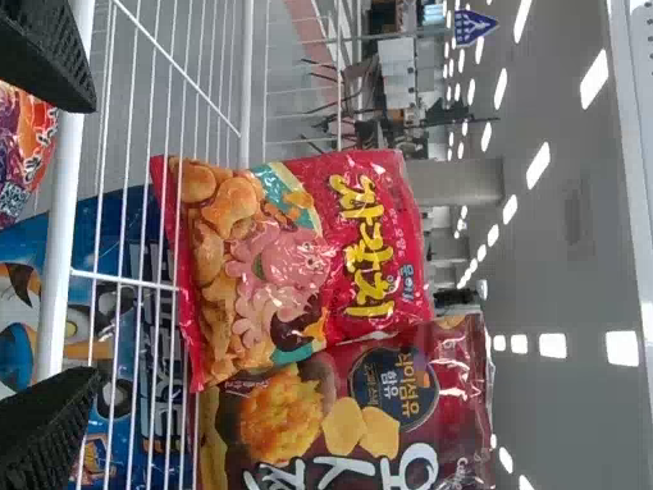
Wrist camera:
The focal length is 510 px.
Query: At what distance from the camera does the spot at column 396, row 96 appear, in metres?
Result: Around 6.400 m.
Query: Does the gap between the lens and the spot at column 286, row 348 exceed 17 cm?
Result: Yes.
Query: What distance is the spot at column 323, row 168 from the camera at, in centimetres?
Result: Around 43.3 cm.
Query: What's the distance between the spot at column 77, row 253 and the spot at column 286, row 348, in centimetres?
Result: Around 18.8 cm.
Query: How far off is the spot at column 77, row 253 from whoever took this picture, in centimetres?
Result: Around 40.1 cm.
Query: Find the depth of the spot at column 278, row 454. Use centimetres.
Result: Around 36.7 cm.
